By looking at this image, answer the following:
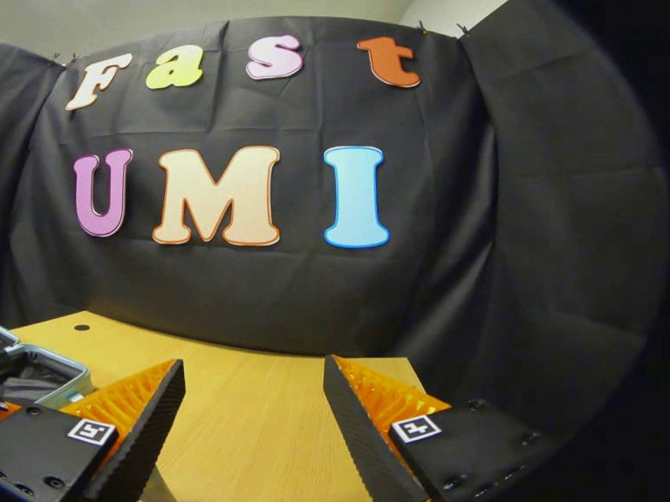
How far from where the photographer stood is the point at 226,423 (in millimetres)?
396

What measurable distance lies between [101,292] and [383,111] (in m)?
1.106

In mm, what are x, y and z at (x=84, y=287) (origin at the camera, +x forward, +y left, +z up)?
(634, 803, -156)

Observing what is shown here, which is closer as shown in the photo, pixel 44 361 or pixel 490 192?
pixel 44 361

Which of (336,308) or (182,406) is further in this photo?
(336,308)

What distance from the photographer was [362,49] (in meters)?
0.740

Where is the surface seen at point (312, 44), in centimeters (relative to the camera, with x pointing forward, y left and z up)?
(71.6, 1.2, 80.2)

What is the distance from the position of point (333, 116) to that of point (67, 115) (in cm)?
103.1

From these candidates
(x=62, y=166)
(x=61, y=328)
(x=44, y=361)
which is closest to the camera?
(x=44, y=361)

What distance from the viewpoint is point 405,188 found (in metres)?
0.759

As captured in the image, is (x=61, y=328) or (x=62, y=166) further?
(x=62, y=166)

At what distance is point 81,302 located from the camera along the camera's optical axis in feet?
2.097

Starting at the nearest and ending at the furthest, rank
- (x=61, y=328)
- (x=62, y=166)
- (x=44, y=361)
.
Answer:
1. (x=44, y=361)
2. (x=61, y=328)
3. (x=62, y=166)

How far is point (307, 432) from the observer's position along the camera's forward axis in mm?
413

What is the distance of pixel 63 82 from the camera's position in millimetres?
558

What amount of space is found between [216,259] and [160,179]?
312mm

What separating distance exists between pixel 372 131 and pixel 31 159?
1308 millimetres

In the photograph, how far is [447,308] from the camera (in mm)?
816

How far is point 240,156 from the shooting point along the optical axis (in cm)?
68.8

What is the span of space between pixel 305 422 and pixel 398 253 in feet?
1.720

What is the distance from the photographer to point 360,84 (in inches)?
29.17

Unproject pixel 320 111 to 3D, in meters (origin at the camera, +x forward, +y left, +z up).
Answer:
(0.725, 0.019, 0.456)

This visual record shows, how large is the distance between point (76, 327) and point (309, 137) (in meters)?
0.962
